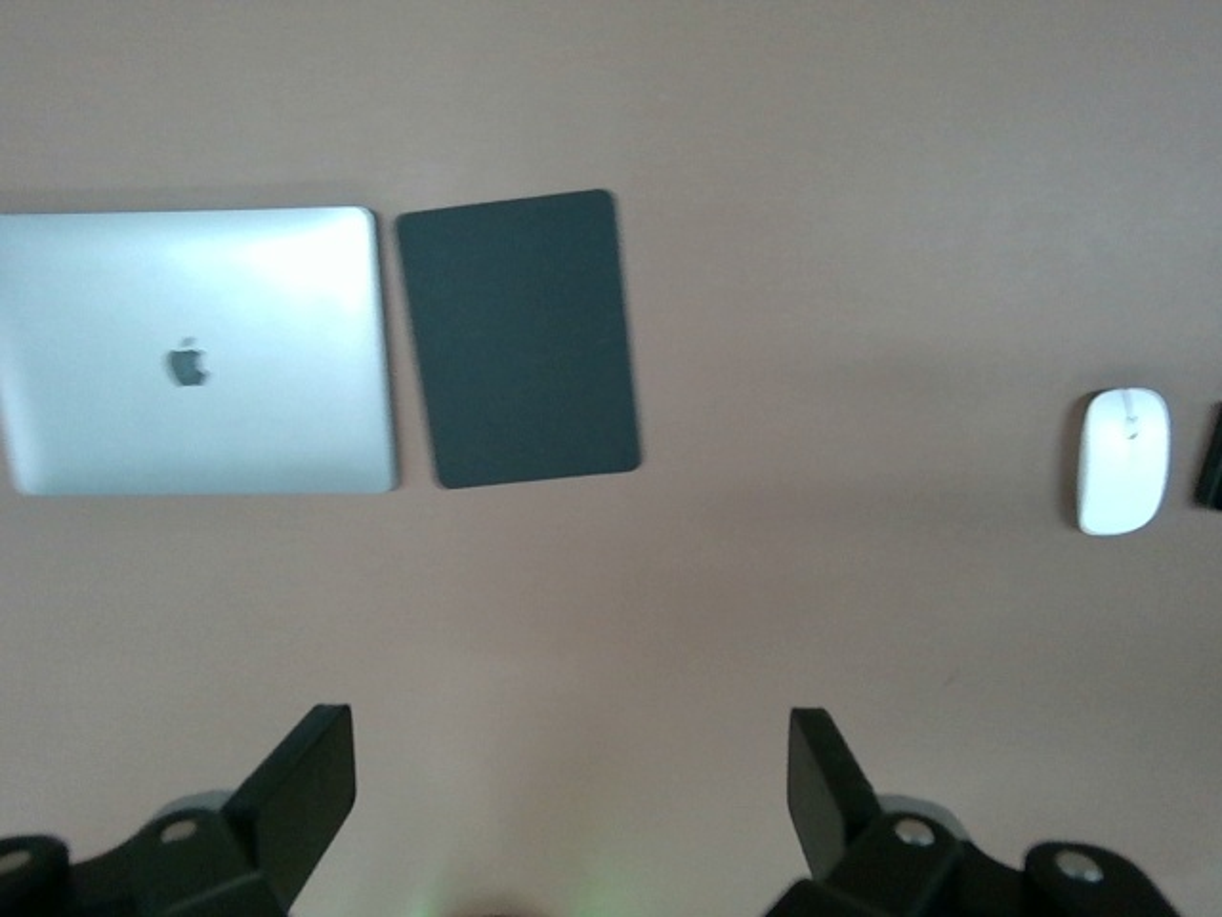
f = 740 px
- Can u tell how long the mouse @ (1119, 461) is
Roughly is fine.
- 0.11 m
- How wide should I open the fingers to get around the mouse @ (1119, 461)? Roughly is fine.
- 0.06 m
- How far back from the lens is the mouse @ (1119, 461)? Roughly is fine.
- 0.54 m
